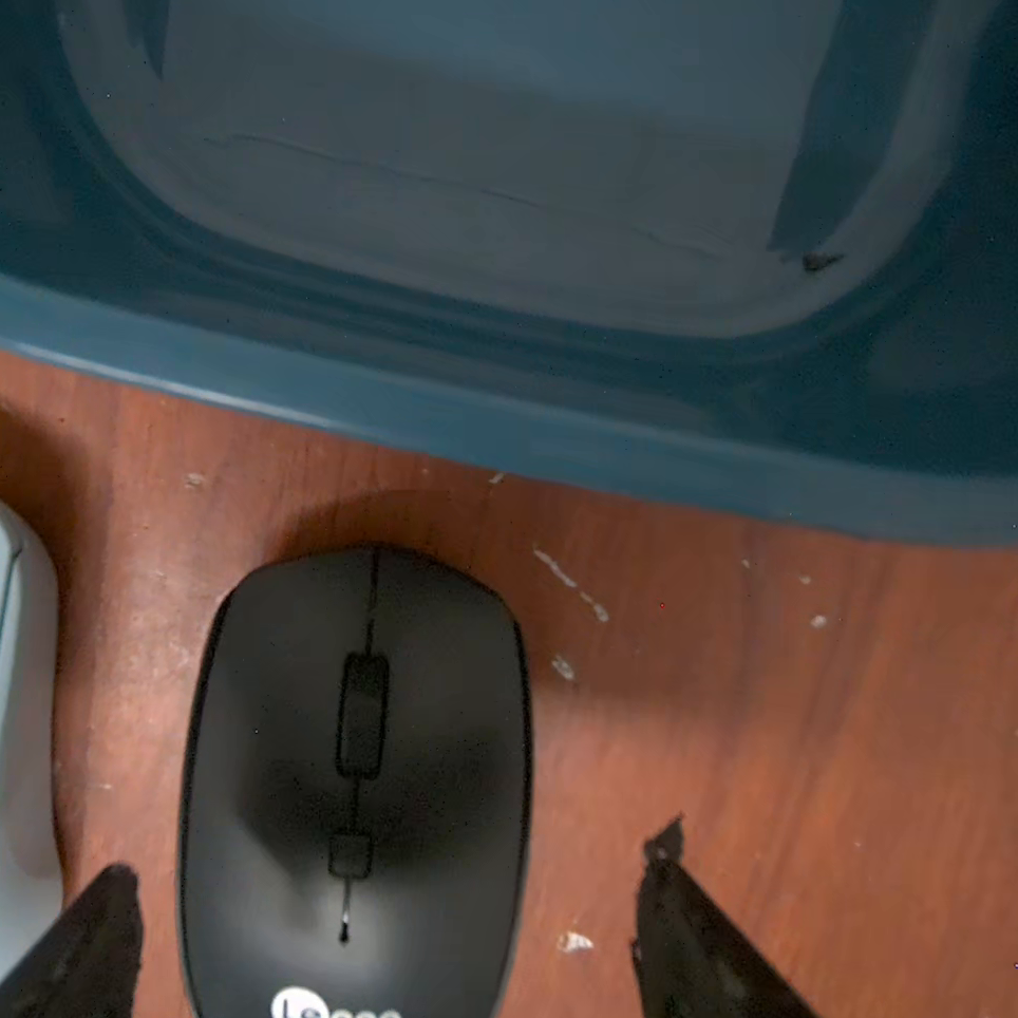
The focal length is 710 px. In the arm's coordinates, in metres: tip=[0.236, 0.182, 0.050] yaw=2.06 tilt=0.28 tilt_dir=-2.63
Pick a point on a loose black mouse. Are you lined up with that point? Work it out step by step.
Loose black mouse: pixel (359, 712)
Where the gripper would land: (411, 840)
Error right in the image ≈ -0.008 m
Error up in the image ≈ 0.018 m
Image right, in the arm's axes = (cos(yaw), sin(yaw)) = (cos(2.06), sin(2.06)) = (-0.470, 0.883)
Image up, in the arm's axes = (-sin(yaw), cos(yaw)) = (-0.883, -0.470)
Move = error right · image right + error up · image up = -0.008 · (-0.470, 0.883) + 0.018 · (-0.883, -0.470) = (-0.012, -0.016) m
New position = tip + move = (0.236, 0.182) + (-0.012, -0.016) = (0.224, 0.166) m
Length of the move = √((-0.012)² + (-0.016)²) = 0.02000 m
Lined up (within 0.02 m)? 0.02000 ≥ 0.02, so no
